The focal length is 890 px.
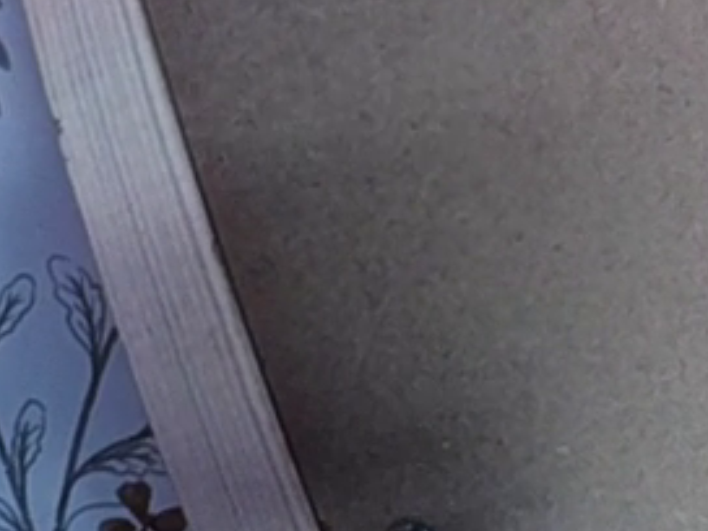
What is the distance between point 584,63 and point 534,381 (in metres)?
0.051

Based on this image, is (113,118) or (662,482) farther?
(662,482)

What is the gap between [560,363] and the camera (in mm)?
130

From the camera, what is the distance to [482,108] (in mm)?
131

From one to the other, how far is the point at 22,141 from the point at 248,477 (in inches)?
2.30

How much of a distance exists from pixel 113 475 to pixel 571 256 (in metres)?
0.075

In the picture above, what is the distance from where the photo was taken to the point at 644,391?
133 millimetres

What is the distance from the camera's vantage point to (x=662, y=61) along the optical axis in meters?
0.139

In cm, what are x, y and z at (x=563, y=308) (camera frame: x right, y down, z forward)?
(3.1, 0.7, 13.0)

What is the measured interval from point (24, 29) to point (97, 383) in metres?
0.053

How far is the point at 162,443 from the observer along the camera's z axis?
10.5cm

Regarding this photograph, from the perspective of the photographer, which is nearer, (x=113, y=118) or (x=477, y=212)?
(x=113, y=118)

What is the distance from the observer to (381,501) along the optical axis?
122 mm

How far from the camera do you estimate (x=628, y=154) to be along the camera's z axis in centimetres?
13.5

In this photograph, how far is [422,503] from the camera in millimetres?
123

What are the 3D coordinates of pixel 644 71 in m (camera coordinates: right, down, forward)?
(0.048, -0.032, 0.138)

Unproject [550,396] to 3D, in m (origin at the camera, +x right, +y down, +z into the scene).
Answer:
(0.029, 0.020, 0.129)

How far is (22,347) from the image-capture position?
4.74 inches

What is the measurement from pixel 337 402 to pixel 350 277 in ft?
0.057
